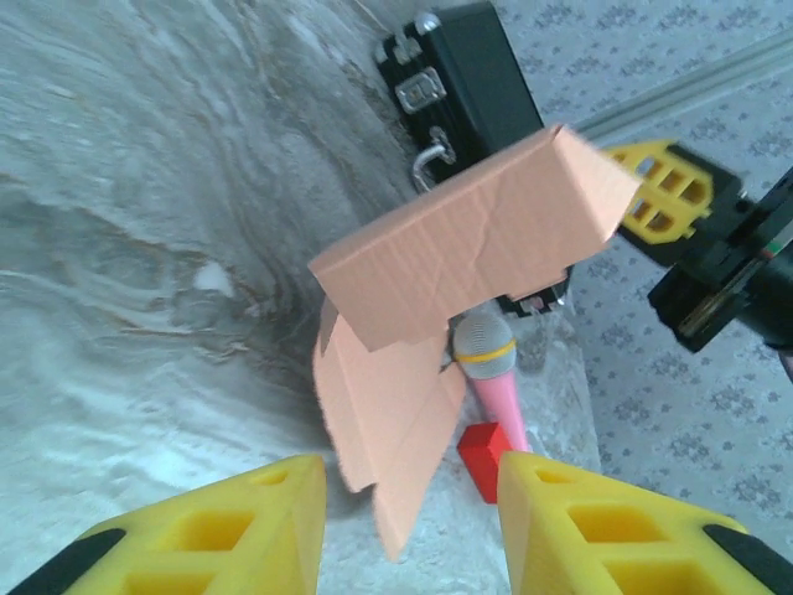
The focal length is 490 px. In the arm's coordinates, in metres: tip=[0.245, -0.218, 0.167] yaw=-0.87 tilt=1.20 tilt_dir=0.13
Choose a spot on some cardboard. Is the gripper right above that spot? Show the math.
Cardboard: at (502, 228)
Going straight down, the gripper lands at: (68, 503)
Error right in the image ≈ 0.043 m
Error up in the image ≈ 0.079 m
Image right, in the arm's axes = (cos(yaw), sin(yaw)) = (cos(-0.87), sin(-0.87)) = (0.645, -0.764)
Image up, in the arm's axes = (-sin(yaw), cos(yaw)) = (0.764, 0.645)
Move = error right · image right + error up · image up = 0.043 · (0.645, -0.764) + 0.079 · (0.764, 0.645) = (0.088, 0.018) m
Target = tip + move = (0.245, -0.218) + (0.088, 0.018) = (0.333, -0.200) m
Distance to move = √(0.088² + 0.018²) = 0.090 m
Lined up (within 0.02 m)? 0.090 ≥ 0.02, so no
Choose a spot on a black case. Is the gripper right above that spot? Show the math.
Black case: at (450, 71)
Going straight down, the gripper lands at: (68, 503)
Error right in the image ≈ 0.169 m
Error up in the image ≈ 0.338 m
Image right, in the arm's axes = (cos(yaw), sin(yaw)) = (cos(-0.87), sin(-0.87)) = (0.645, -0.764)
Image up, in the arm's axes = (-sin(yaw), cos(yaw)) = (0.764, 0.645)
Move = error right · image right + error up · image up = 0.169 · (0.645, -0.764) + 0.338 · (0.764, 0.645) = (0.367, 0.089) m
Target = tip + move = (0.245, -0.218) + (0.367, 0.089) = (0.612, -0.129) m
Distance to move = √(0.367² + 0.089²) = 0.378 m
Lined up (within 0.02 m)? 0.378 ≥ 0.02, so no
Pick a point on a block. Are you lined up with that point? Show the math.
Block: at (483, 443)
Going straight down, the gripper lands at: (68, 503)
Error right in the image ≈ 0.270 m
Error up in the image ≈ 0.055 m
Image right, in the arm's axes = (cos(yaw), sin(yaw)) = (cos(-0.87), sin(-0.87)) = (0.645, -0.764)
Image up, in the arm's axes = (-sin(yaw), cos(yaw)) = (0.764, 0.645)
Move = error right · image right + error up · image up = 0.270 · (0.645, -0.764) + 0.055 · (0.764, 0.645) = (0.216, -0.171) m
Target = tip + move = (0.245, -0.218) + (0.216, -0.171) = (0.461, -0.389) m
Distance to move = √(0.216² + (-0.171)²) = 0.275 m
Lined up (within 0.02 m)? 0.275 ≥ 0.02, so no
